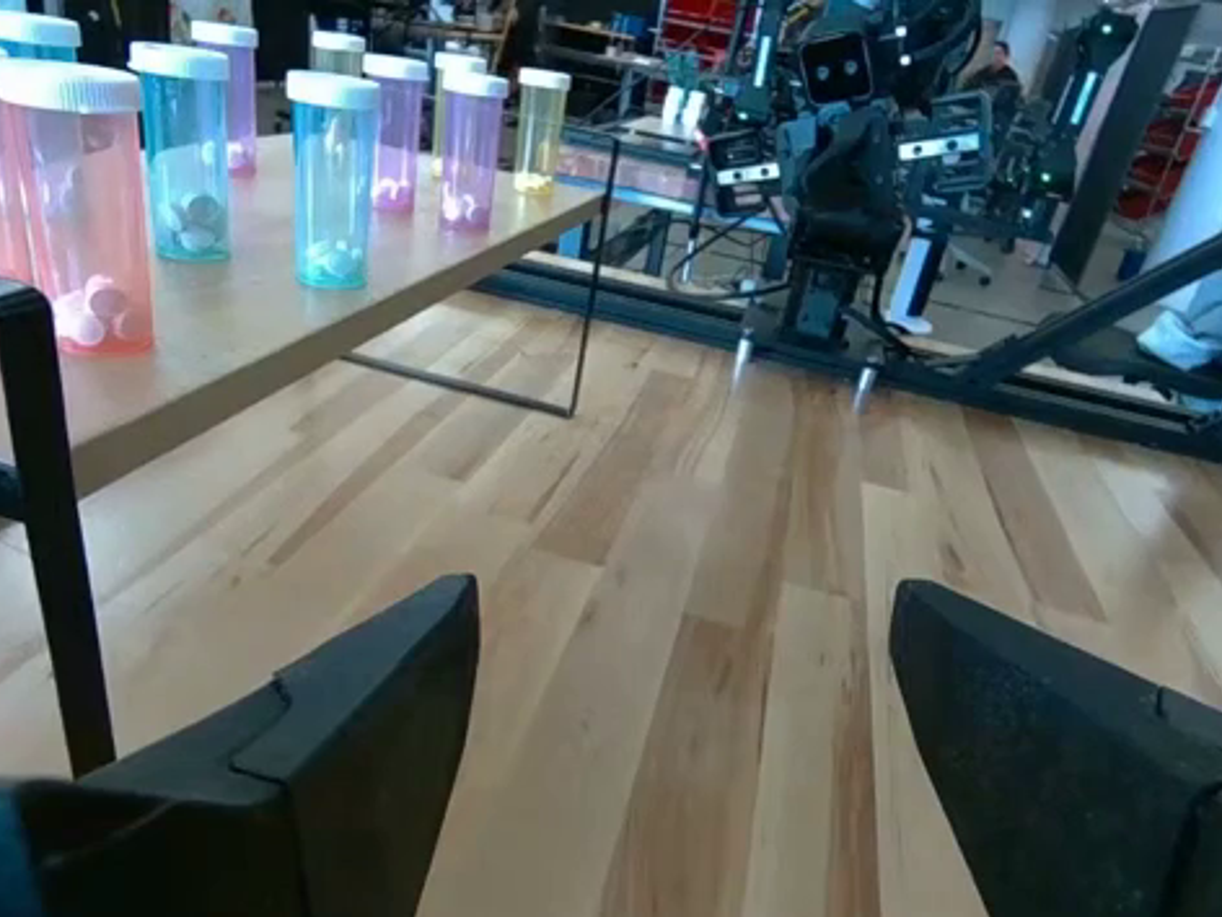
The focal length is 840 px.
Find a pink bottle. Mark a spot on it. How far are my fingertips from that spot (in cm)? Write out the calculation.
Where the fingertips would meet: at (704, 620), depth ≈ 11.0 cm
Pink bottle: at (71, 102), depth ≈ 16.8 cm
Ahead = object depth − fingertip depth = 16.8 − 11.0 = 5.8 cm
Right of the fingertips ≈ -12.2 cm
Down from the fingertips ≈ -9.4 cm
Distance = √(ahead² + right² + down²) = √(5.8² + (-12.2)² + (-9.4)²) = 16.5 cm
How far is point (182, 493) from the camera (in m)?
0.408
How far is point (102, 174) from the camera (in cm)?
17.9
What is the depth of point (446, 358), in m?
0.610
